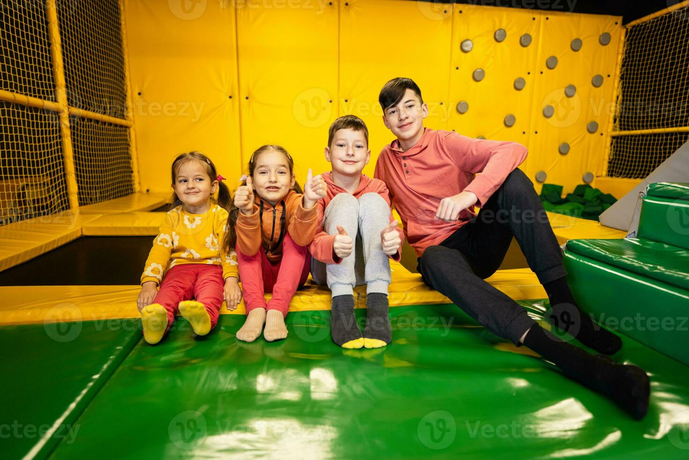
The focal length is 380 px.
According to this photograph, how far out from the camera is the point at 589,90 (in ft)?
13.9

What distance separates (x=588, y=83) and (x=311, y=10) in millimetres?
3148

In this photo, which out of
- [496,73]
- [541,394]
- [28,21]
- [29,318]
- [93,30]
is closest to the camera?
[541,394]

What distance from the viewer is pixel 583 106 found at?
426 centimetres

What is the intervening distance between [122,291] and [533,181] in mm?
4215

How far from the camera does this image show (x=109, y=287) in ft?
5.19

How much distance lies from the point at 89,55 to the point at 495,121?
3992mm

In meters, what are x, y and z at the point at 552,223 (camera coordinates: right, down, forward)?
(1.70, -0.06, 3.08)

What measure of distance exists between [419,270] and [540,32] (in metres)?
3.78

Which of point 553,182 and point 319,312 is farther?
point 553,182

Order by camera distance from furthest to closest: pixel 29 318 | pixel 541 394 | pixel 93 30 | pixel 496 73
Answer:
pixel 496 73 → pixel 93 30 → pixel 29 318 → pixel 541 394

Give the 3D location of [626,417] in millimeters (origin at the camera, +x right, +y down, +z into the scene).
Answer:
(634, 421, 845)

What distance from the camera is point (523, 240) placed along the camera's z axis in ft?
3.96

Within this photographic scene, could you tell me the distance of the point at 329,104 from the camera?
395 cm

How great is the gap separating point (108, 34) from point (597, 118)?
5.18 metres

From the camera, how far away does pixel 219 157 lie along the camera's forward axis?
395cm

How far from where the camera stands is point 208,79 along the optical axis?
3.79 m

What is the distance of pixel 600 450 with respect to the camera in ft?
2.50

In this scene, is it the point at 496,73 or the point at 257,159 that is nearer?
the point at 257,159

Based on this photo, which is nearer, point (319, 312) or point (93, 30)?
point (319, 312)

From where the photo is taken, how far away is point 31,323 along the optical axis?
1.28m

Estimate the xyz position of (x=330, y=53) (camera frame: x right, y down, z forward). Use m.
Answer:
(-0.15, -1.80, 3.86)

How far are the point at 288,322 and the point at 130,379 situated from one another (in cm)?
50
